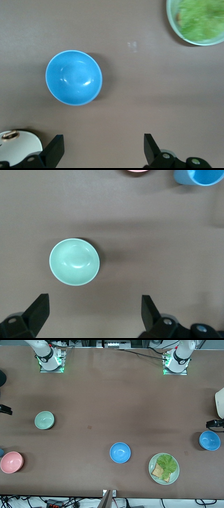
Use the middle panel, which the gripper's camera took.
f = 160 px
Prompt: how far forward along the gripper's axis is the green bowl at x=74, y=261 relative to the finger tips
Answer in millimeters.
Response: Still 308 millimeters.

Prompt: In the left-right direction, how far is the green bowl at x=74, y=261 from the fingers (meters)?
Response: Just about 0.084 meters left.

